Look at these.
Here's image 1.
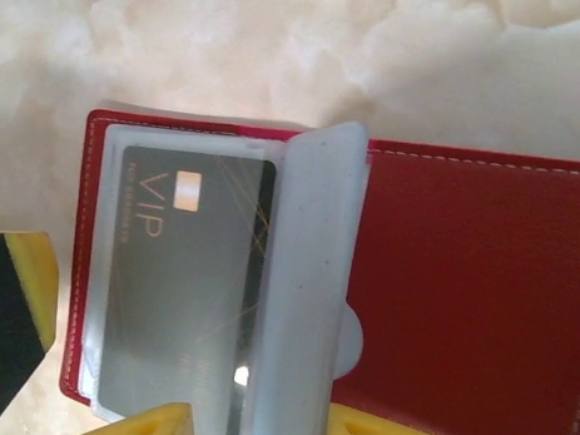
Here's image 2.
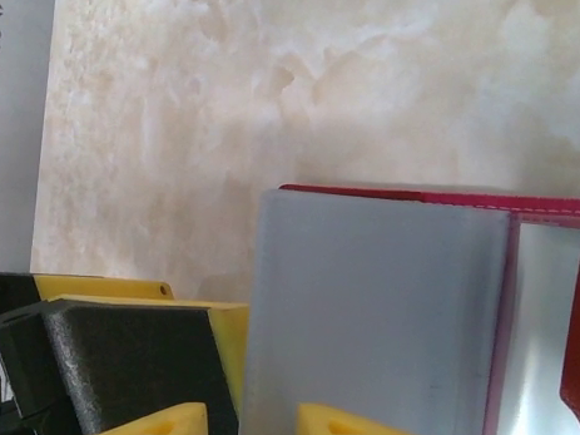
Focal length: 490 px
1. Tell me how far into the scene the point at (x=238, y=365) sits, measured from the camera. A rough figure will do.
Around 5 in
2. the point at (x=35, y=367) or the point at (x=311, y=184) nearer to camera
The point at (x=35, y=367)
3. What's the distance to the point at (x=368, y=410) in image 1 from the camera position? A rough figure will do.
Around 5 in
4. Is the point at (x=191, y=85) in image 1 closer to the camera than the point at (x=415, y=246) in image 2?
No
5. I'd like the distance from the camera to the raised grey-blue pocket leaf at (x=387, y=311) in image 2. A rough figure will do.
Around 4 in
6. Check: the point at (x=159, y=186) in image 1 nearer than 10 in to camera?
Yes
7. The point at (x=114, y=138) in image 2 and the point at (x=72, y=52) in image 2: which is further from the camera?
The point at (x=72, y=52) in image 2
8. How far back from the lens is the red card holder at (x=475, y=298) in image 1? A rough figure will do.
Around 5 in
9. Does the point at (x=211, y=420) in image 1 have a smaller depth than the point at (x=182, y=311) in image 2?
No
